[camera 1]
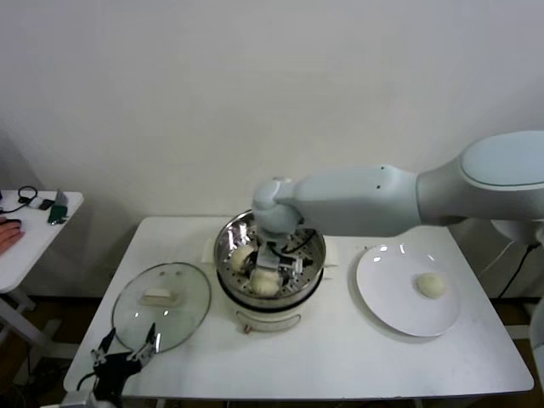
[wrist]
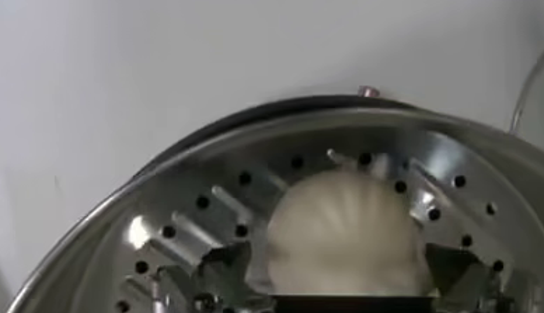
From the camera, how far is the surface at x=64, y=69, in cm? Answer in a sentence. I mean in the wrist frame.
The estimated depth of the surface at x=64, y=69 from the camera is 36.8 cm.
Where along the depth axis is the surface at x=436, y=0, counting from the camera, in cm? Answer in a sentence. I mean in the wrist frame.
The surface at x=436, y=0 sits 36.4 cm from the camera.
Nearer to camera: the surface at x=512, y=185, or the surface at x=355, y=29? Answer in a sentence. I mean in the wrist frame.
Looking at the surface at x=512, y=185 and the surface at x=355, y=29, what sits nearer the lens is the surface at x=512, y=185.
